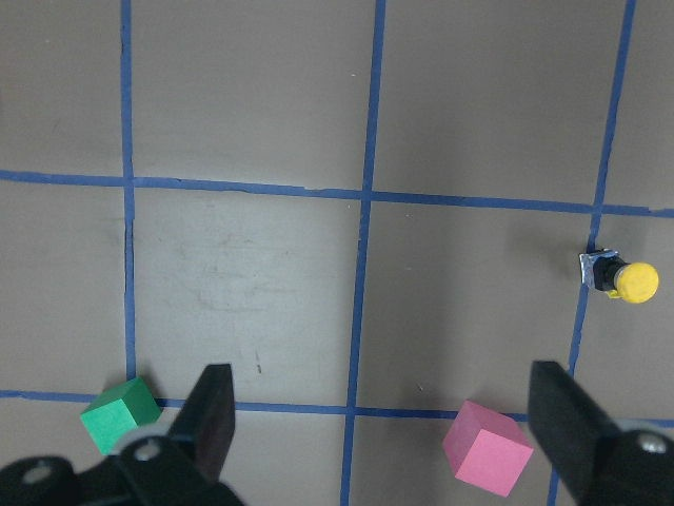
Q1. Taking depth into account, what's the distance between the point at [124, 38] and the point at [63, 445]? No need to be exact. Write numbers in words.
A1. four hundred thirty-six millimetres

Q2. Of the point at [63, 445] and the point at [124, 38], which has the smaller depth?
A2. the point at [124, 38]

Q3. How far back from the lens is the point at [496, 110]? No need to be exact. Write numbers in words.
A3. four hundred eighty-eight millimetres

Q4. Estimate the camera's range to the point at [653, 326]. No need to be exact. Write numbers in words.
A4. five hundred thirty-four millimetres

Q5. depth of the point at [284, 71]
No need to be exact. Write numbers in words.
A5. four hundred seventy-seven millimetres

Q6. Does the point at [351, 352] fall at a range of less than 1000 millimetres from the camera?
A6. yes

